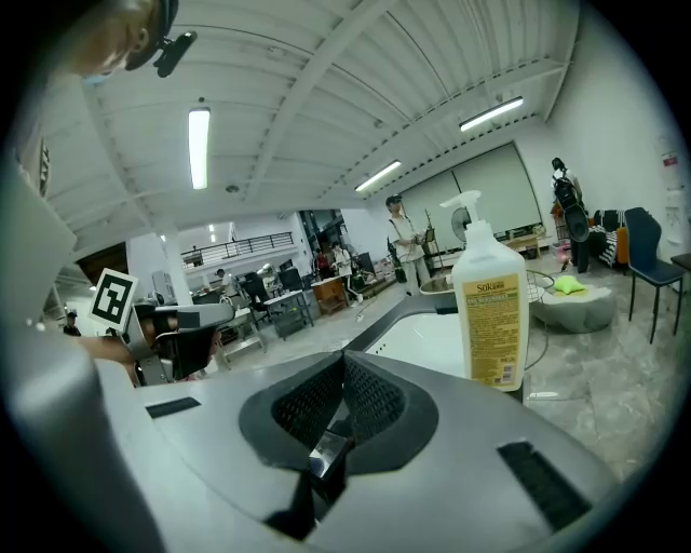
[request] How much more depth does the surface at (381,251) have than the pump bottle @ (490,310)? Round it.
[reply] Approx. 5.1 m
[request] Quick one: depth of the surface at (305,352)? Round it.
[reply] Approx. 2.1 m
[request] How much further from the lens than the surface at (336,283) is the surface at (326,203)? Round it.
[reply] Approx. 0.7 m
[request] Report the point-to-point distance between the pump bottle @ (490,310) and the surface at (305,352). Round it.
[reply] Approx. 2.4 m
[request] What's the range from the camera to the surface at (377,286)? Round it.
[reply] Approx. 4.2 m
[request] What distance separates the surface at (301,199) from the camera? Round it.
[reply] Approx. 3.7 m
